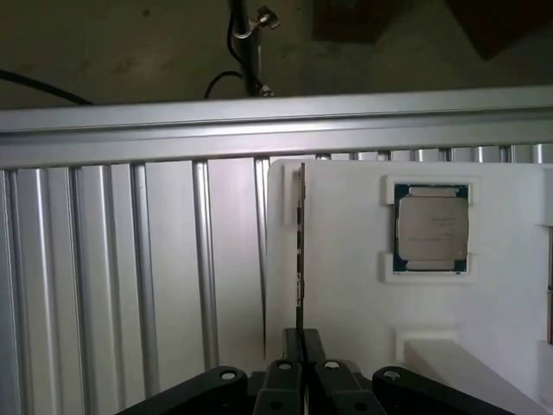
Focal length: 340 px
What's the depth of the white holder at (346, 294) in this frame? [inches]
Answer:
Roughly 8.3 inches.
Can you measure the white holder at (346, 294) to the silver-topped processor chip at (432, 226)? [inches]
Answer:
Roughly 2.6 inches.
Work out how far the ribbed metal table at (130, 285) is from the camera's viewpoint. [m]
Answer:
Roughly 0.217 meters.
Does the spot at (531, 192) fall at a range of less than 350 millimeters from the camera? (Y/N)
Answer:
Y.
